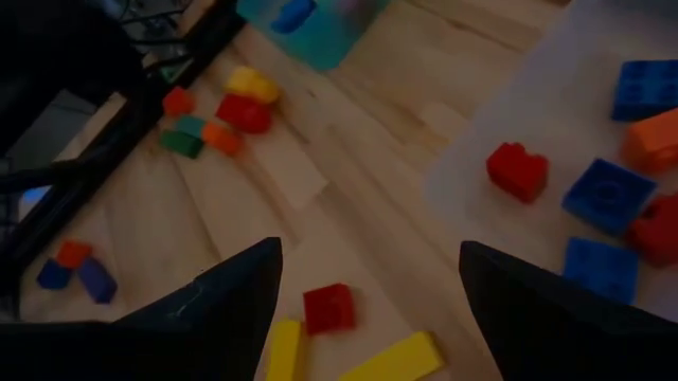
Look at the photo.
What is the projected distance from the fingertips to the chunky yellow block at pixel (248, 84) along the approach direction? 30.2cm
Give the two-axis move, ignoring depth, that centers the gripper on the chunky yellow block at pixel (248, 84). left: 11.5cm; up: 3.4cm
What is the remaining forward travel for the fingers to reach the red block at pixel (516, 168)? 10.8cm
how far sideways is the red block at pixel (516, 168) from the tool tip right: 9.7cm
